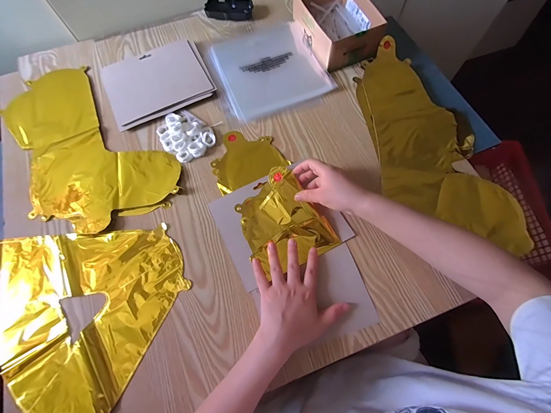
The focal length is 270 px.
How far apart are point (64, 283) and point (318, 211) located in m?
0.424

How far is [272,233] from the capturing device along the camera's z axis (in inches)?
17.38

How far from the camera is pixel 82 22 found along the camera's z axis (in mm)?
600

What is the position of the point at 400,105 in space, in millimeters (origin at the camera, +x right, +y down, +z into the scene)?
(248, -202, 531)

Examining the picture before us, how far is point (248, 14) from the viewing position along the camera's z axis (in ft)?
2.094

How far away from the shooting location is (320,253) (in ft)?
1.410

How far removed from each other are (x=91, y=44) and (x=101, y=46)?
2.5 centimetres

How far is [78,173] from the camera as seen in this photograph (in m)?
0.494

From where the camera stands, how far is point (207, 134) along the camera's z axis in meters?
0.506

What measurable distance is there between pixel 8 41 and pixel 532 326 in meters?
1.160

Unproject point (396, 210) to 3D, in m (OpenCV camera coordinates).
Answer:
(0.163, 0.006, 0.361)

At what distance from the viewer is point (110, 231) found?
0.453 m

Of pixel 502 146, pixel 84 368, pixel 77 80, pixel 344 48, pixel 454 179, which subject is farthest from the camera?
pixel 502 146

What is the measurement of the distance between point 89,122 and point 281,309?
52.6 cm

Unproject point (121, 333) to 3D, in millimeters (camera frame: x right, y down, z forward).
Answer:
(-227, 187, 393)

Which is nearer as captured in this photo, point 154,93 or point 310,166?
point 310,166

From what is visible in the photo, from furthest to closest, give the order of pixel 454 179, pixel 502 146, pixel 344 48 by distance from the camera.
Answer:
pixel 502 146 > pixel 344 48 > pixel 454 179

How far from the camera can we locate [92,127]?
53.9 cm

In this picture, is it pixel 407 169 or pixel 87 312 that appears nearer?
pixel 87 312

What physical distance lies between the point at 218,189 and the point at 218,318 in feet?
0.703

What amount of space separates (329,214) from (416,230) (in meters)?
0.135

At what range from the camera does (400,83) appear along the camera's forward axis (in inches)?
21.54
